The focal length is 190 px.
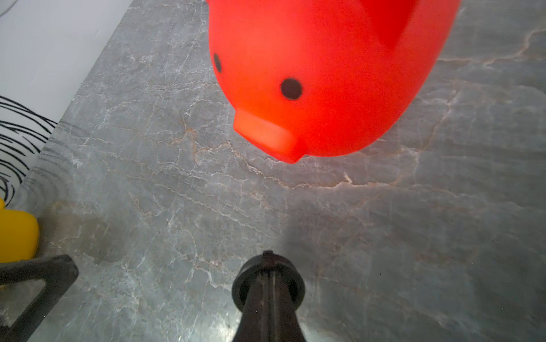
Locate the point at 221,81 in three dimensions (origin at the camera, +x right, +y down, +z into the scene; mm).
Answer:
(-21, -37, 85)

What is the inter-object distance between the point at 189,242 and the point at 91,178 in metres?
0.17

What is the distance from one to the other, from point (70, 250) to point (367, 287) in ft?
0.94

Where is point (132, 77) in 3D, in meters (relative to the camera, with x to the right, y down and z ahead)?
(-0.180, -0.115, 0.254)

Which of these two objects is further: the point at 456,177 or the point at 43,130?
the point at 43,130

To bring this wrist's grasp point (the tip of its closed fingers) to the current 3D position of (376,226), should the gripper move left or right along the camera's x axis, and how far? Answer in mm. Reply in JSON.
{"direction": "right", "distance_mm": 59}

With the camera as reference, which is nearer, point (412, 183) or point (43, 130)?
point (412, 183)

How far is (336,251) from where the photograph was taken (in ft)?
0.39

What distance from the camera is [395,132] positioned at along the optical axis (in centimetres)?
12.3

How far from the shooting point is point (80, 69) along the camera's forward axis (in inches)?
12.94

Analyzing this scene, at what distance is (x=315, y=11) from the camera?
5.0 centimetres

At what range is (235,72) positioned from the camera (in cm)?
7.2

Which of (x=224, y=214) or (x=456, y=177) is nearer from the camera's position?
(x=456, y=177)

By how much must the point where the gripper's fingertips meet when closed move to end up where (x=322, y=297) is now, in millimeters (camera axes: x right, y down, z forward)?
(28, 19, 19)

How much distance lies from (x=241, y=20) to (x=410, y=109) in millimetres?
119

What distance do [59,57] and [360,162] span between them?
0.47 m

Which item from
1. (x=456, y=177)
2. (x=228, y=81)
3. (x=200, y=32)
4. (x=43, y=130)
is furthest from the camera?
(x=43, y=130)

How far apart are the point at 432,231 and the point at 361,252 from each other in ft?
0.12

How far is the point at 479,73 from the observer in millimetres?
115

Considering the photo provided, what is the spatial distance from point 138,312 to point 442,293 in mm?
208

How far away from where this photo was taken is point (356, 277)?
11.0 centimetres

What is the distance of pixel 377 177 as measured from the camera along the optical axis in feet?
0.39

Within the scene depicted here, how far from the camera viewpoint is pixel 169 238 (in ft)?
0.54

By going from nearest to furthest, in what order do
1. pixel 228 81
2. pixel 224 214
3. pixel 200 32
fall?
pixel 228 81, pixel 224 214, pixel 200 32

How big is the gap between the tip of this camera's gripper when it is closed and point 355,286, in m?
0.05

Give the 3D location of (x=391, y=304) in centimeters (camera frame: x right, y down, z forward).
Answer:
(6.6, 6.7, 10.2)

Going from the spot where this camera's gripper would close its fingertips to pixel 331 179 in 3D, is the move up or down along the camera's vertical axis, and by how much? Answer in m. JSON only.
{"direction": "up", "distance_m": 0.045}
